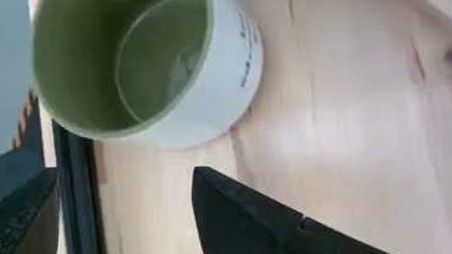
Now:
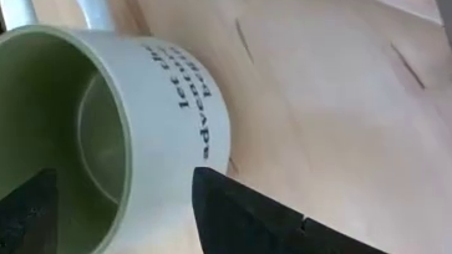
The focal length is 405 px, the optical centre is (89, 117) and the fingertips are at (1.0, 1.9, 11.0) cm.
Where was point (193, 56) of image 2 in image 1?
[249, 15]
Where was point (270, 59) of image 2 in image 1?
[310, 31]
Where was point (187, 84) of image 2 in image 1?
[248, 38]
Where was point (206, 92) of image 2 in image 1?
[255, 46]
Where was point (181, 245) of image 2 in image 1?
[180, 156]
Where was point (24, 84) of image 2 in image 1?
out of view
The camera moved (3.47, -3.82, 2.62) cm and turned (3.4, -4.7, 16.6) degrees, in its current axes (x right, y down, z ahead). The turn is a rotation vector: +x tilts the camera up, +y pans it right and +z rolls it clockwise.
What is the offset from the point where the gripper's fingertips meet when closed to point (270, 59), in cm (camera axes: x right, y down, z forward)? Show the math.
Match in image 1: (310, 31)
Lens distortion: small
Without the rotation = (310, 31) rotated by (-3.4, 4.7, -16.6) degrees = (319, -14)
Parallax in y = -14 - 59 = -73 px
Pixels from centre = -14 - 117 = -131 px
Depth = (focal length * move down - pixels from centre * move ahead) / parallax = (405 * (-3.82) - (-131) * 2.62) / (-73) = (-1547.1 - (-343.22)) / (-73) = -1203.88 / (-73) = 16.5 cm
Right of the camera = (x - centre x) * depth / focal length = (270 - 89) * 16.5 / 405 = 7.4 cm
Down from the camera = (y - centre y) * depth / focal length = (59 - 117) * 16.5 / 405 = -2.4 cm
From the fingertips = (right, down, depth) - fingertips = (7.4, -2.4, 16.5) - (1.0, 1.9, 11.0) = (6.4, -4.3, 5.5) cm
If I closed now, would that point be between the fingertips? no
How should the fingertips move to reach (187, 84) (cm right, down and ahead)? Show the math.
Match in image 1: (248, 38)
Lens distortion: small
Without the rotation = (248, 38) rotated by (-3.4, 4.7, -16.6) degrees = (258, 13)
Parallax in x = 258 - 187 = 71 px
Pixels from centre = 258 - 89 = 169 px
Depth = (focal length * move right - pixels from centre * move ahead) / parallax = (405 * 3.47 - 169 * 2.62) / 71 = (1405.35 - 442.78) / 71 = 962.57 / 71 = 13.6 cm
Right of the camera = (x - centre x) * depth / focal length = (187 - 89) * 13.6 / 405 = 3.3 cm
Down from the camera = (y - centre y) * depth / focal length = (84 - 117) * 13.6 / 405 = -1.1 cm
From the fingertips = (right, down, depth) - fingertips = (3.3, -1.1, 13.6) - (1.0, 1.9, 11.0) = (2.3, -3.0, 2.6) cm
If I closed now, would that point be between the fingertips? no
